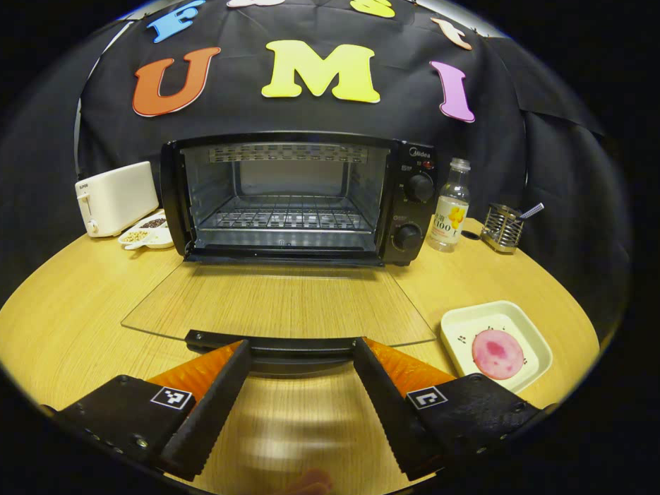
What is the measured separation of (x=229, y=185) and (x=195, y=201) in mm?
154

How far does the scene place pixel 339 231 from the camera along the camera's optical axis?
0.956ft

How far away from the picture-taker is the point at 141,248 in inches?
11.74

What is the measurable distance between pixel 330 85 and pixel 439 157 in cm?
38.8

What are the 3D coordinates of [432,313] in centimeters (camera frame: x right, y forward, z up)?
(12.0, 23.3, -8.4)

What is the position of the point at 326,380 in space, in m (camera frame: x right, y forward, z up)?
(0.000, 0.154, -0.122)

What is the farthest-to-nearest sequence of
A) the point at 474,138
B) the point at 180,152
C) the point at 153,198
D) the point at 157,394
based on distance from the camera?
the point at 474,138 > the point at 153,198 > the point at 180,152 > the point at 157,394

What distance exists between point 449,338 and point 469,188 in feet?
2.180

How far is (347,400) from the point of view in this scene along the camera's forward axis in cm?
13.7

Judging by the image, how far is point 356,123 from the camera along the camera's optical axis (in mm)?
507

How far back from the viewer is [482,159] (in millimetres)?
587

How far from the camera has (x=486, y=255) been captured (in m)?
0.373

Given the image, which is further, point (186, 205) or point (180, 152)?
point (186, 205)

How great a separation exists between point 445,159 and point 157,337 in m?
0.790

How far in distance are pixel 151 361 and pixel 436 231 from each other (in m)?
0.440

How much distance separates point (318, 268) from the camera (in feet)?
0.980

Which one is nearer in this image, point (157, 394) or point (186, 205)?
point (157, 394)

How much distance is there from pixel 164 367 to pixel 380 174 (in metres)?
0.324

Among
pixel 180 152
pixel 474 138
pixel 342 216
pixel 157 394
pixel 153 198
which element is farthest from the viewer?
pixel 474 138

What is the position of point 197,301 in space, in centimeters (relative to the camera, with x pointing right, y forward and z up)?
(-14.8, 21.6, -6.9)

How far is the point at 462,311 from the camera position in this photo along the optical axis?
0.683 ft

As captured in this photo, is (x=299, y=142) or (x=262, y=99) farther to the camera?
(x=262, y=99)

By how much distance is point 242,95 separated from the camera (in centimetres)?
42.8
